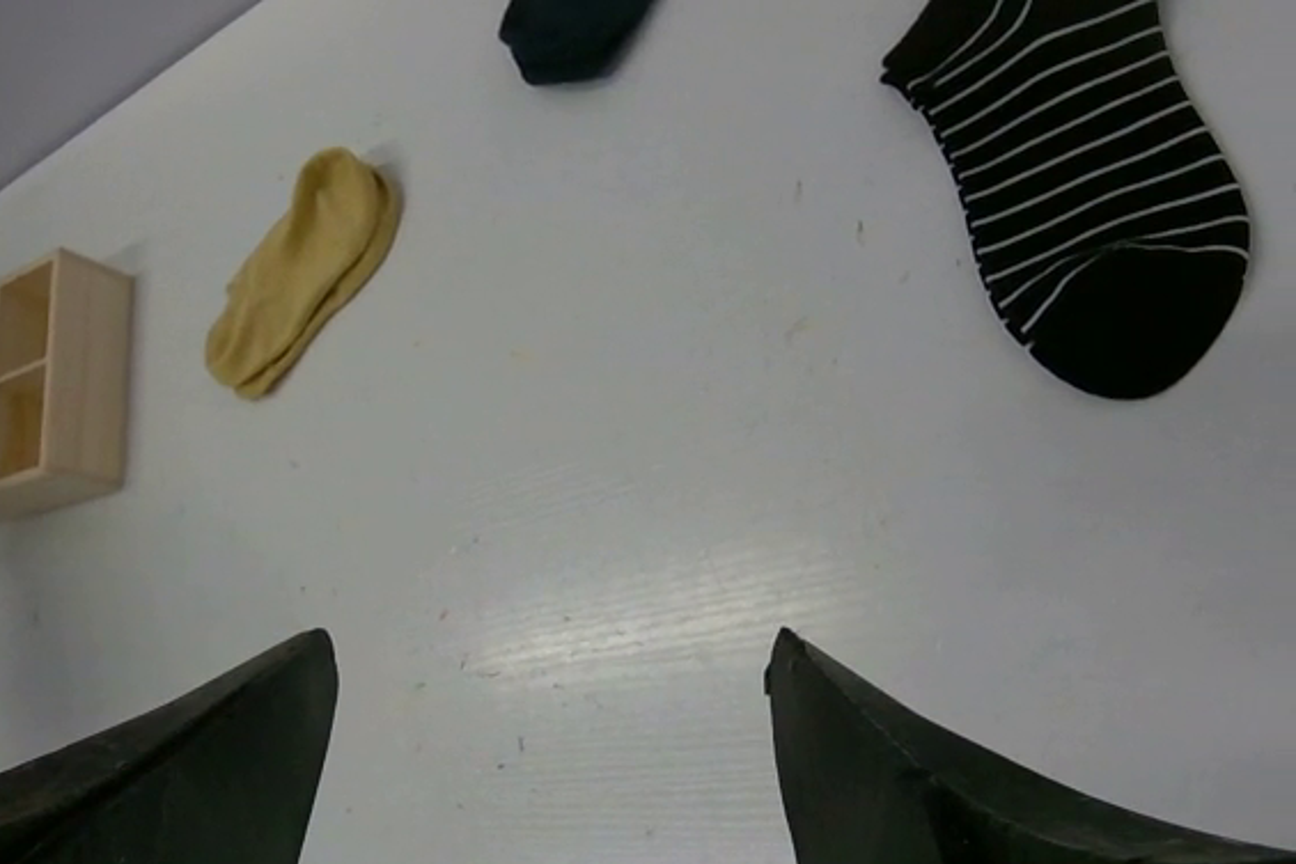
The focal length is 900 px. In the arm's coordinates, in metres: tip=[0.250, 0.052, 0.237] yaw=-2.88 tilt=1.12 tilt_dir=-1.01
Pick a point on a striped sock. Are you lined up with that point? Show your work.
Striped sock: pixel (1102, 184)
Spot straight below the gripper: (893, 677)
Offset right in the picture ≈ 0.085 m
Offset up in the picture ≈ 0.176 m
Picture right, in the arm's axes = (cos(yaw), sin(yaw)) = (cos(-2.88), sin(-2.88)) = (-0.966, -0.259)
Picture up, in the arm's axes = (-sin(yaw), cos(yaw)) = (0.259, -0.966)
Move = offset right × picture right + offset up × picture up = 0.085 × (-0.966, -0.259) + 0.176 × (0.259, -0.966) = (-0.037, -0.192) m
Goal = tip + move = (0.250, 0.052) + (-0.037, -0.192) = (0.213, -0.140) m
Length of the move = √((-0.037)² + (-0.192)²) = 0.196 m
Lined up (within 0.02 m)? 0.196 ≥ 0.02, so no
